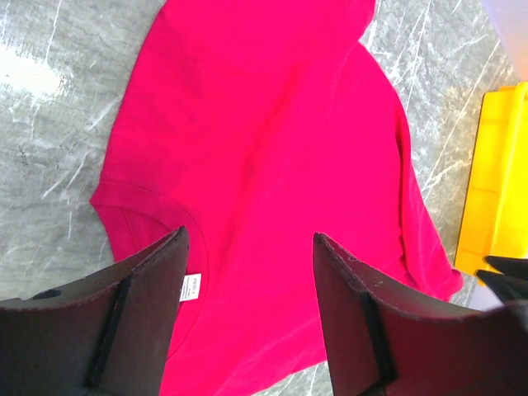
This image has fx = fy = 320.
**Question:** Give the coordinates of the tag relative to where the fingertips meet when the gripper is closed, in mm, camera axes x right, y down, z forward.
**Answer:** [-58, 55, 140]

